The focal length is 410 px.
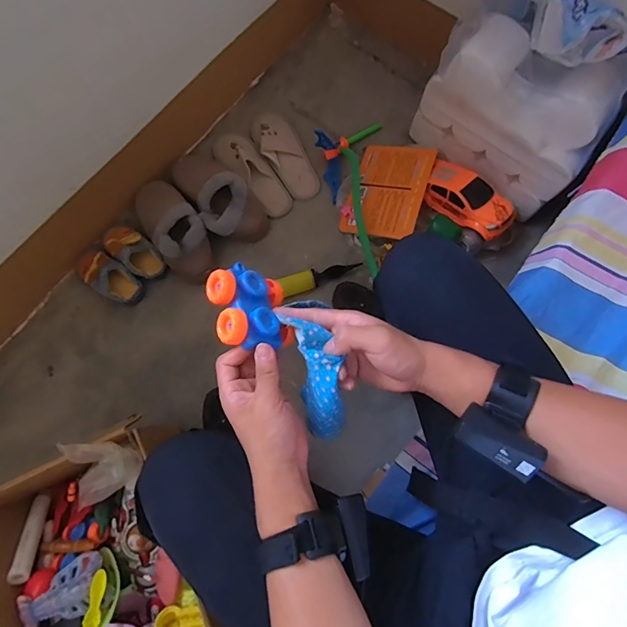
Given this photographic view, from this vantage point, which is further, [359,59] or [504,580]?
[359,59]

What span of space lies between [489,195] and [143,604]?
101.6 cm

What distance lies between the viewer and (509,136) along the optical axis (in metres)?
0.839

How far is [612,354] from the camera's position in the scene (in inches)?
22.64

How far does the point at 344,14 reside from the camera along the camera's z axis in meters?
1.119

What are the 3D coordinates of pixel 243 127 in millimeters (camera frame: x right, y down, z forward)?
(-180, -477, 1045)

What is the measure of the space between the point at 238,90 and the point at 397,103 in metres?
0.421

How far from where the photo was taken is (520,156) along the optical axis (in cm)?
85.8

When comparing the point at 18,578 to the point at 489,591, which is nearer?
the point at 489,591

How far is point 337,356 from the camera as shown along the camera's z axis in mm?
380

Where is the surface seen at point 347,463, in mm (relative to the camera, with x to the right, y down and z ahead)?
(72, 320, 867)

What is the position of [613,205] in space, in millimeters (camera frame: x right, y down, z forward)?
(475, -171, 644)

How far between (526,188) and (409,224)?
26.6cm

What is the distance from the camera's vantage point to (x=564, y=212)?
0.679 metres

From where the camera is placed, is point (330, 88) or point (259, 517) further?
point (330, 88)

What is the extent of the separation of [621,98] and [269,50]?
0.831m

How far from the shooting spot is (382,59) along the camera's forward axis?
1111mm

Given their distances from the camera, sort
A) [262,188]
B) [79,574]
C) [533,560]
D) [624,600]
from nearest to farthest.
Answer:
[624,600] → [533,560] → [79,574] → [262,188]

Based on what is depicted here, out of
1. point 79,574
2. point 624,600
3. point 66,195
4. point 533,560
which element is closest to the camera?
point 624,600

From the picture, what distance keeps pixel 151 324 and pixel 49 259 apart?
44.1 centimetres

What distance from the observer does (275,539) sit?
33.7cm

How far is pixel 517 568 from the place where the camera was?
0.350 meters

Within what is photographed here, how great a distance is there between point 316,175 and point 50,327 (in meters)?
0.720
